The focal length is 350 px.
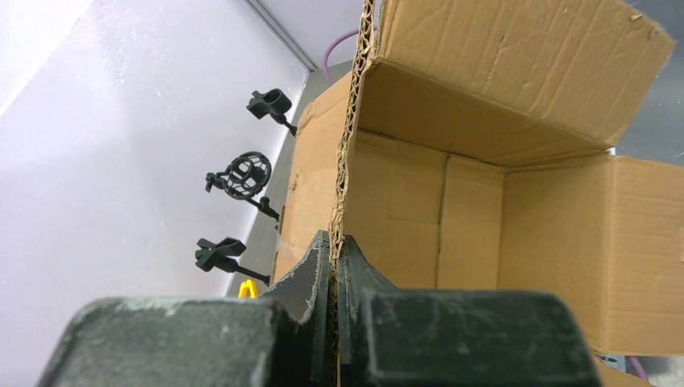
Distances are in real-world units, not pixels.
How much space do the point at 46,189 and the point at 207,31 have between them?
0.560 metres

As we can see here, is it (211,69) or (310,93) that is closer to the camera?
(211,69)

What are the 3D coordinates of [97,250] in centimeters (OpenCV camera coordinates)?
(-52.1, 11.9, 73.4)

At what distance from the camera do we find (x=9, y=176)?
0.636 m

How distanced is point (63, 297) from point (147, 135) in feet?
1.248

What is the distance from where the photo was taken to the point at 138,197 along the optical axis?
0.801 m

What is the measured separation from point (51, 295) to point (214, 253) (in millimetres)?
401

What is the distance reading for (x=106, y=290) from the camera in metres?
0.744

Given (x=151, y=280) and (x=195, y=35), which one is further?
(x=195, y=35)

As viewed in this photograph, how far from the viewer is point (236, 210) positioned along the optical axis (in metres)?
1.004

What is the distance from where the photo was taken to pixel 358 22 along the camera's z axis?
102.9 cm

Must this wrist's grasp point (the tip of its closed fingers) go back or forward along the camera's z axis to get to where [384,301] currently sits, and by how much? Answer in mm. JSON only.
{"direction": "back", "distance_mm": 115}

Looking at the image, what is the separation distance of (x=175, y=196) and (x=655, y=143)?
3.166ft

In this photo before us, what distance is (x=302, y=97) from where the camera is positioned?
118.2 centimetres

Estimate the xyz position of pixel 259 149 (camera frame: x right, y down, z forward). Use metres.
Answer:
(-0.254, -0.138, 1.072)

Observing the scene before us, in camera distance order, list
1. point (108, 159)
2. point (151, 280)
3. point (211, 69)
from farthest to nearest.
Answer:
point (211, 69) > point (151, 280) > point (108, 159)

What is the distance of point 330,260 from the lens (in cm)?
11.5

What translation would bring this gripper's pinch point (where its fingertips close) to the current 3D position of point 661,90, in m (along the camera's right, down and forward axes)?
(0.524, -0.187, 0.413)

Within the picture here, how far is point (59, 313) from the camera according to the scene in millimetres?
681

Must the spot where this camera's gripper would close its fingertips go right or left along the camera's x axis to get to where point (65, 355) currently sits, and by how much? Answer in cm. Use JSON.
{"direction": "left", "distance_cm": 2.1}

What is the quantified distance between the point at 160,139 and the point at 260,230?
13.61 inches

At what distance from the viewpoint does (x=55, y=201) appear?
684 mm

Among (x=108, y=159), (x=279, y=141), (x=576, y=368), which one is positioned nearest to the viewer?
(x=576, y=368)

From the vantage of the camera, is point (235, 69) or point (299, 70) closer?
point (235, 69)

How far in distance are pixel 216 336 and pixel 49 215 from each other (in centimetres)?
85.7

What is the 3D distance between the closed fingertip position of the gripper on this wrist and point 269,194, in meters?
0.912

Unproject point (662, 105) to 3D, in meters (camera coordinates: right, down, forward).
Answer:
(0.512, -0.142, 0.551)
